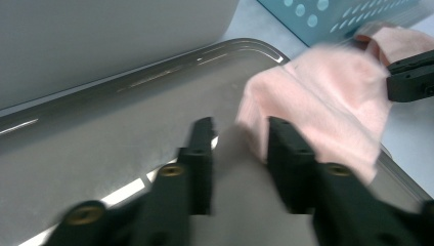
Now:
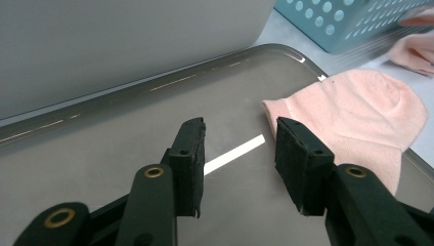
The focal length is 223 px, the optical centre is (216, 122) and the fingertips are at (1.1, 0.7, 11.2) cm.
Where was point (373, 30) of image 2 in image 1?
[361, 21]
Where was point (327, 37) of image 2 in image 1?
[308, 29]
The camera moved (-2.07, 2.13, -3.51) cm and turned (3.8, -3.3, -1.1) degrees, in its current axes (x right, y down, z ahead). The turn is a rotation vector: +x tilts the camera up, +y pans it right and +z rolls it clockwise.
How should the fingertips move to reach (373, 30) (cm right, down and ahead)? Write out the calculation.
In image 1: (361, 21)
Lens distortion: small
Without the rotation = (361, 21) rotated by (-3.8, 3.3, 1.1) degrees = (377, 38)
Shift in y = 38 - 30 = 8 px, too small to triangulate
Depth: about 25.5 cm
Right of the camera: about 18.2 cm
Down from the camera: about -10.7 cm
Offset = (right, down, depth) - fingertips = (18.2, -10.7, 25.5) - (1.1, 0.7, 11.2) = (17.1, -11.4, 14.3) cm
Would closing now pinch that exact spot? no
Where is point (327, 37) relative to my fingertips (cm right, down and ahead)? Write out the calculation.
In image 1: (308, 29)
Lens distortion: small
Without the rotation = (308, 29) rotated by (-3.8, 3.3, 1.1) degrees = (323, 46)
Shift in y = 46 - 37 = 9 px, too small to triangulate
Depth: about 22.9 cm
Right of the camera = (x - centre x) * depth / focal length = (327 - 216) * 22.9 / 223 = 11.4 cm
Down from the camera = (y - centre y) * depth / focal length = (37 - 122) * 22.9 / 223 = -8.7 cm
Offset = (right, down, depth) - fingertips = (11.4, -8.7, 22.9) - (1.1, 0.7, 11.2) = (10.3, -9.4, 11.7) cm
Would closing now pinch that exact spot? no
